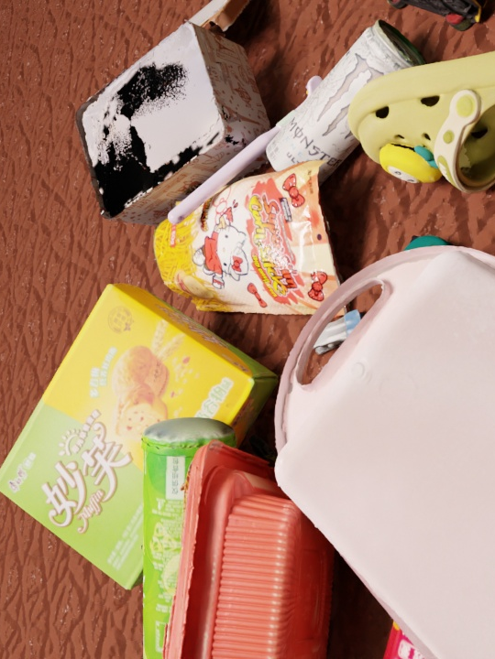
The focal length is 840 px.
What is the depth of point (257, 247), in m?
0.703
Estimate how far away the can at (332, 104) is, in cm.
70.5
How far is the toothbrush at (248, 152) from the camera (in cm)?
74.3
